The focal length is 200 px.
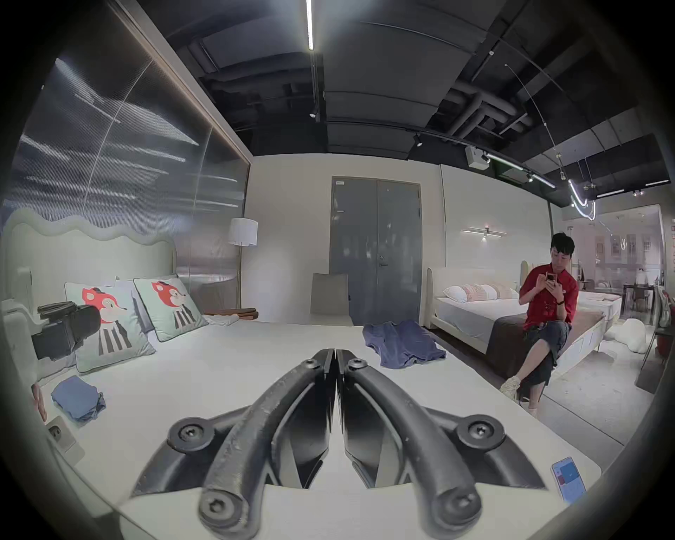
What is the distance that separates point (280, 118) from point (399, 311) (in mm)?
3946

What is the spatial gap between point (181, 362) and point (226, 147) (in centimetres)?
265.3

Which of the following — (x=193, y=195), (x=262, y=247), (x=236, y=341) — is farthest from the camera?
(x=262, y=247)

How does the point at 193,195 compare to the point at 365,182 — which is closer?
the point at 193,195

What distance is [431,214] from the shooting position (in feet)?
9.611

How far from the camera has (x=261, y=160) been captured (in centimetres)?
286.6

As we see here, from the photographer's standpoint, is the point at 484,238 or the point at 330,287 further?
the point at 484,238

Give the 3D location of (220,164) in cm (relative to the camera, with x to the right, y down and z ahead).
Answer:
(-148.4, -134.6, 202.2)

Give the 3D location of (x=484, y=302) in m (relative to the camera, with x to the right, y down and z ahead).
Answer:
(1.945, 0.423, 2.152)

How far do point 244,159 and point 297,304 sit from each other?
2.454 metres

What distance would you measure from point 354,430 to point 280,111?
13.482ft

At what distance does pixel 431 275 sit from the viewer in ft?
9.165

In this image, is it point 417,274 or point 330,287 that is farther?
point 417,274

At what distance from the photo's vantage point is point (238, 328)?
1.136m

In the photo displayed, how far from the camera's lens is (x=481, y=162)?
272.6 centimetres

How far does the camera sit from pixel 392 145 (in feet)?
8.445

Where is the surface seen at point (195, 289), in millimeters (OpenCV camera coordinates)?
(-1481, 196, 1748)

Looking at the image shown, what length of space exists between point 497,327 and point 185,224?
3044 mm

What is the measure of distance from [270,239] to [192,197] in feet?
4.489

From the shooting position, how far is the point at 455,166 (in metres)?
2.923

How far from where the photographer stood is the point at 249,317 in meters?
1.802

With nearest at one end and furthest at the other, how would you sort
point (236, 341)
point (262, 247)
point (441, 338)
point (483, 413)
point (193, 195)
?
point (483, 413), point (236, 341), point (193, 195), point (441, 338), point (262, 247)

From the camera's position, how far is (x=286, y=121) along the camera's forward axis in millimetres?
2855
